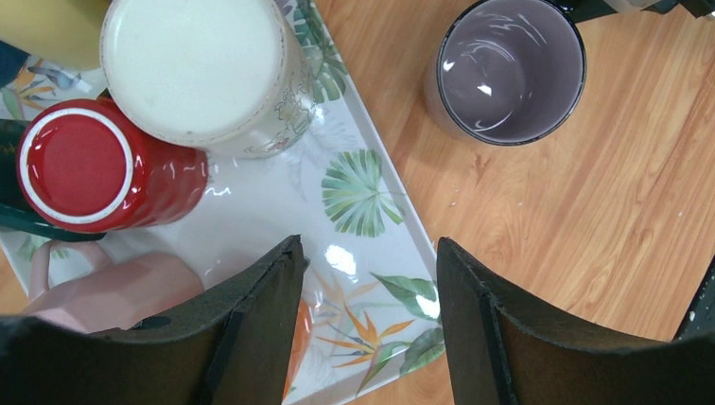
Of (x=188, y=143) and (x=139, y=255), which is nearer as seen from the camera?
(x=188, y=143)

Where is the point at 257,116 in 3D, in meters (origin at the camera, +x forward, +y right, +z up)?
(0.220, -0.053, 0.046)

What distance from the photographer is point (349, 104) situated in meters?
0.322

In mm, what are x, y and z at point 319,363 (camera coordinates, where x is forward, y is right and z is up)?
(339, -31, -133)

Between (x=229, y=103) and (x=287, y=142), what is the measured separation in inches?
3.53

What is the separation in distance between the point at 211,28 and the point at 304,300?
0.694 ft

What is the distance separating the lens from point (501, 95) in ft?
1.039

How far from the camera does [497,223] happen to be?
1.078ft

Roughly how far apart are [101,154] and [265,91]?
113mm

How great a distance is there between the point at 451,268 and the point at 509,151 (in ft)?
0.761

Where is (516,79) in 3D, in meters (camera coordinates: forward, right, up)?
(0.315, 0.125, 0.097)

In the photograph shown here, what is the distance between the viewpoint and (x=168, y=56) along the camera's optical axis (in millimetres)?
219

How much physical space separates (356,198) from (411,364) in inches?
5.45

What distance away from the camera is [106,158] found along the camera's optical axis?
24.8 cm

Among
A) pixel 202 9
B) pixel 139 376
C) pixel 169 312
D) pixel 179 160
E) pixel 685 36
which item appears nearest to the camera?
pixel 139 376

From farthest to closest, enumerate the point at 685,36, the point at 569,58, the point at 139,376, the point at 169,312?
the point at 685,36
the point at 569,58
the point at 169,312
the point at 139,376

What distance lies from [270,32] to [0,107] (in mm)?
278

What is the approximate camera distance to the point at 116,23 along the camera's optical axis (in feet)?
0.715

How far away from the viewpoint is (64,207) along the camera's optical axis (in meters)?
0.252

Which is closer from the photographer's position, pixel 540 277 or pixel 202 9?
pixel 202 9

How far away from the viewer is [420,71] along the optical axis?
0.326m

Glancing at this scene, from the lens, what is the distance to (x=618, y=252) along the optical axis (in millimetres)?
323

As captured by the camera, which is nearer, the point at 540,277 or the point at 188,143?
the point at 188,143
